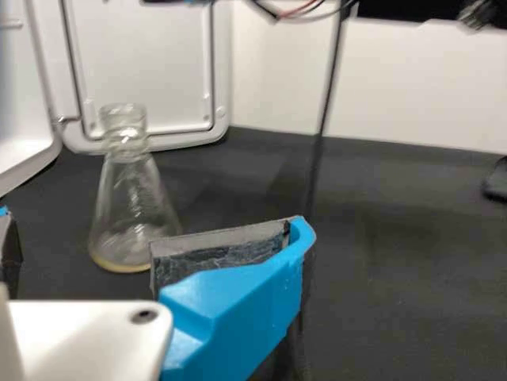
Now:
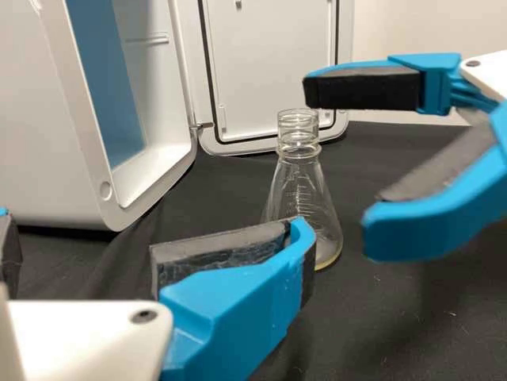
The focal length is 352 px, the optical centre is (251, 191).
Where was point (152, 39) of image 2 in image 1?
[4, 22]
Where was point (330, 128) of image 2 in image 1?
[209, 132]
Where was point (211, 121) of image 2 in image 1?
[76, 116]
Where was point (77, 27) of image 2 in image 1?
out of view
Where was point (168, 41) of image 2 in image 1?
[22, 26]
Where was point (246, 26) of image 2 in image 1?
[115, 21]
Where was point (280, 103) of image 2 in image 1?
[155, 103]
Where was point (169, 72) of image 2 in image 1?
[24, 60]
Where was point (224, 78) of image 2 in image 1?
[91, 71]
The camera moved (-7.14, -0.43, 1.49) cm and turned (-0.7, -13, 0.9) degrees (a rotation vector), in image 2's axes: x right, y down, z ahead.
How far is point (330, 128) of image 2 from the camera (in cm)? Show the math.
In image 1: (209, 132)
Lens distortion: small
Corrected for the turn = (209, 132) rotated by (0.7, 13, -0.9) degrees = (288, 128)
Parallax in x = 288 - 330 = -42 px
Pixels from centre = 288 - 251 = 37 px
Depth = (focal length × move right - pixels from centre × move ahead) / parallax = (352 × (-7.14) - 37 × 1.49) / (-42) = (-2513.28 - 55.13) / (-42) = -2568.41 / (-42) = 61.2 cm
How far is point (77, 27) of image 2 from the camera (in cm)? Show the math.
In image 1: out of view, so can't triangulate
Depth ≈ 43.1 cm
